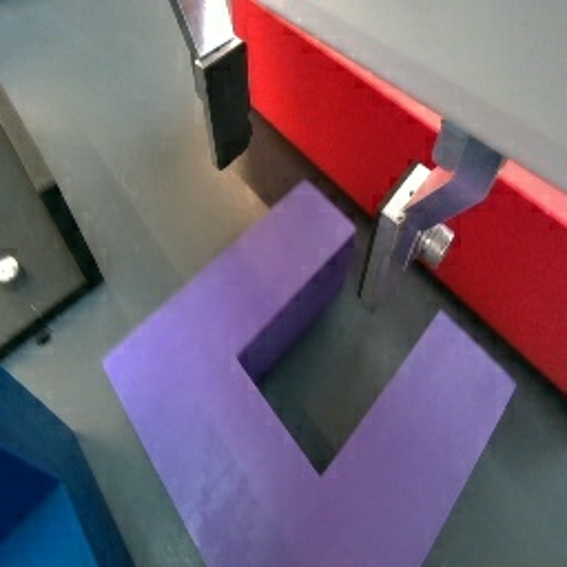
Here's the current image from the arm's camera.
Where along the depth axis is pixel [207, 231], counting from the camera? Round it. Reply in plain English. From the lens, pixel [207, 231] is about 18 cm away.
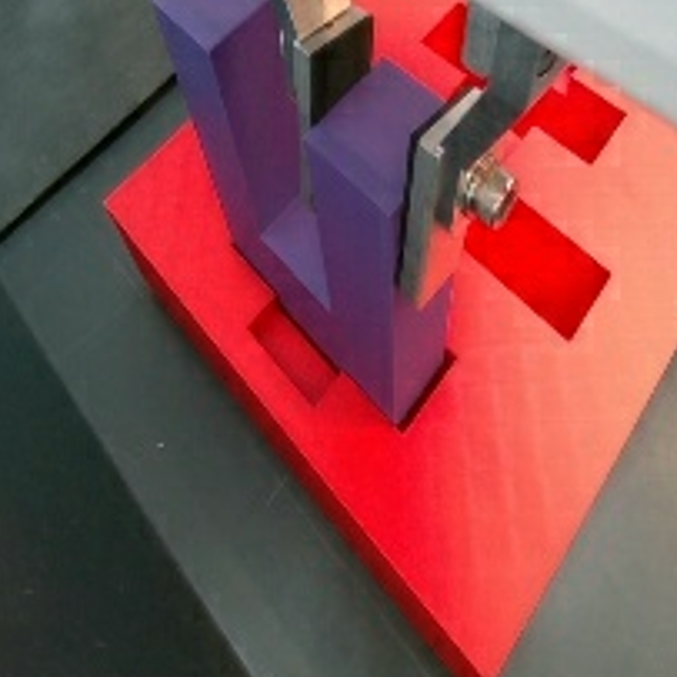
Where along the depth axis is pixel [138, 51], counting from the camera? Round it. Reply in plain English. From the lens, pixel [138, 51] is about 35 cm away.
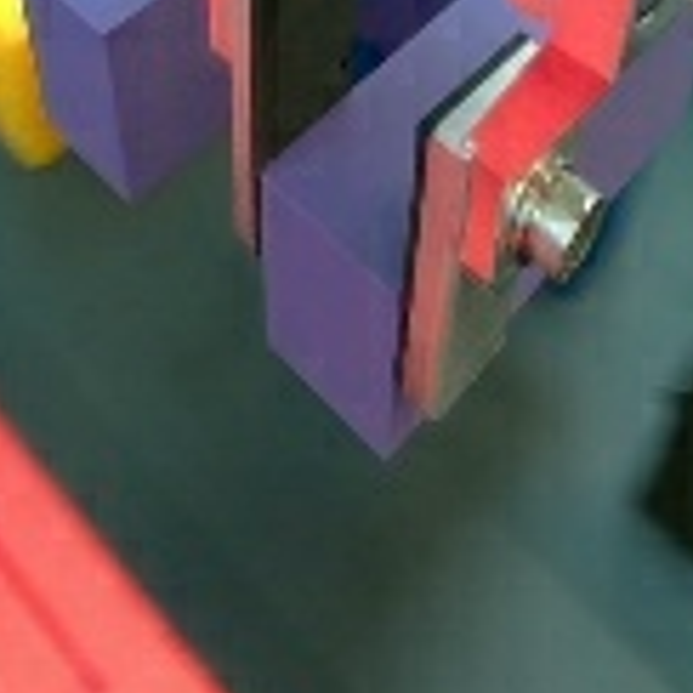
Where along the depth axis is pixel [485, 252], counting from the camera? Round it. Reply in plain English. From the lens, pixel [485, 252] is about 12 cm away.
